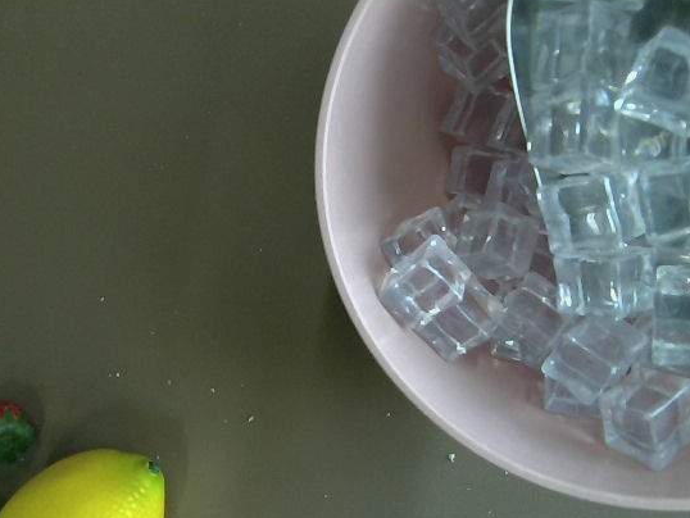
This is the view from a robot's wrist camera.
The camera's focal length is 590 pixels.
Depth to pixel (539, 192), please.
7.5 in
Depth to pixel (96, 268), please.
12.1 in
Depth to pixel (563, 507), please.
10.7 in
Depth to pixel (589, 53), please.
7.2 in
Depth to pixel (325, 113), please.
7.3 in
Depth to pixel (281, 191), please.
11.4 in
